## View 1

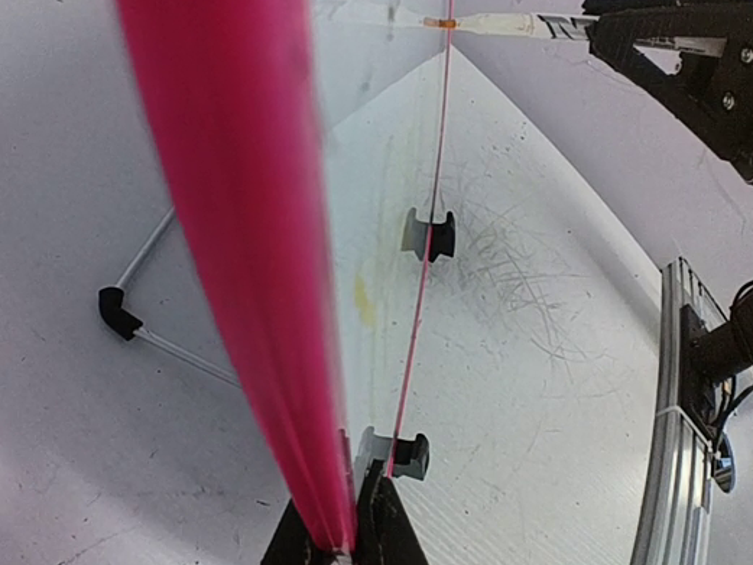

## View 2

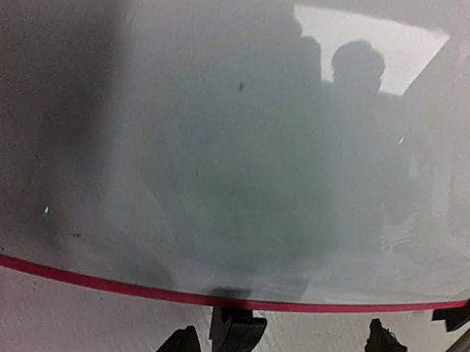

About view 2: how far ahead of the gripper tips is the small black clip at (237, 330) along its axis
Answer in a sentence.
The along-axis distance from the fingertips to the small black clip at (237, 330) works out to 12 millimeters.
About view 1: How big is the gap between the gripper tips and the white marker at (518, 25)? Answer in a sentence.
The gap from the gripper tips to the white marker at (518, 25) is around 166 millimeters.
